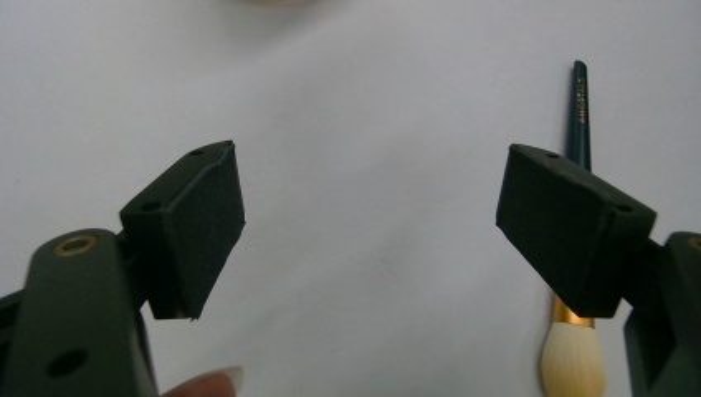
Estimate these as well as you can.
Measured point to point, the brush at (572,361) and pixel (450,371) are 5.3 cm apart.
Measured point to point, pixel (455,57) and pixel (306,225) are 13.7 cm apart.
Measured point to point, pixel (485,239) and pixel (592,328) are 6.2 cm apart.
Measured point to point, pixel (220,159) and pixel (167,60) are 16.7 cm apart.
